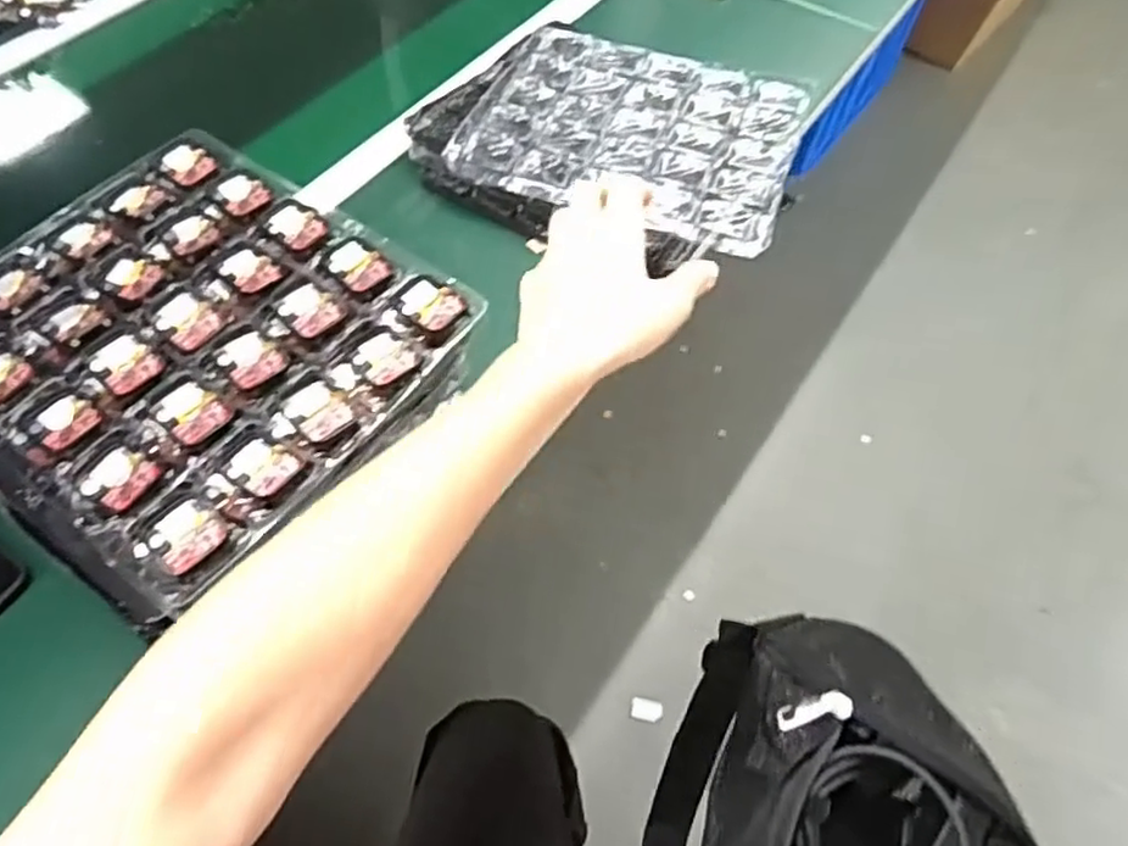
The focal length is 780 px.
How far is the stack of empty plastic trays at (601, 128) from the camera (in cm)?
75.9
